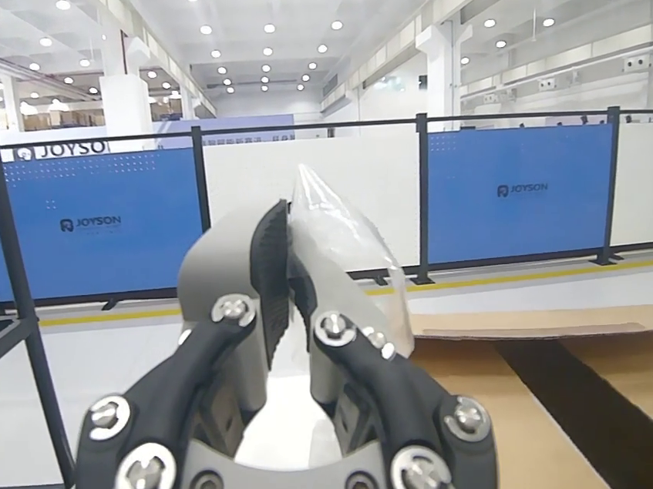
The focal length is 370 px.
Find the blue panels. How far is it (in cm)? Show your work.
Location: (521, 226)
Opposite edges: (516, 127), (523, 257)
Size in the image = sqrt((523 - 516)^2 + (257 - 127)^2) = 130 px
True size: about 91.2 cm
Depth = focal length * true size / size in the image = 370 * 91.2 / 130 = 259.6 cm
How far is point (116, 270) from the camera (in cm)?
242.3
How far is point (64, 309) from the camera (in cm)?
251.1
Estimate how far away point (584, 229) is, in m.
2.598
